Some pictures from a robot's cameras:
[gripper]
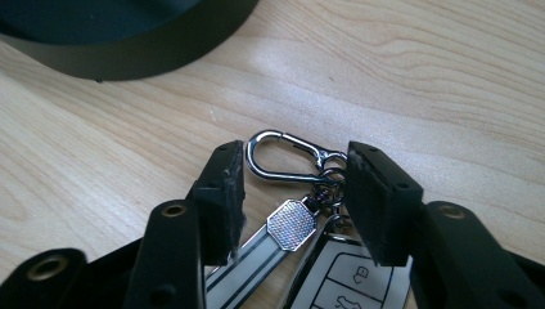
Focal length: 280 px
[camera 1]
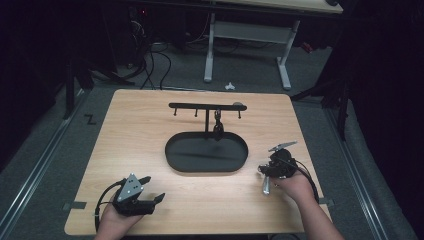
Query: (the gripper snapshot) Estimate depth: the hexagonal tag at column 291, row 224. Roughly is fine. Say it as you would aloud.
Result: Eleven centimetres
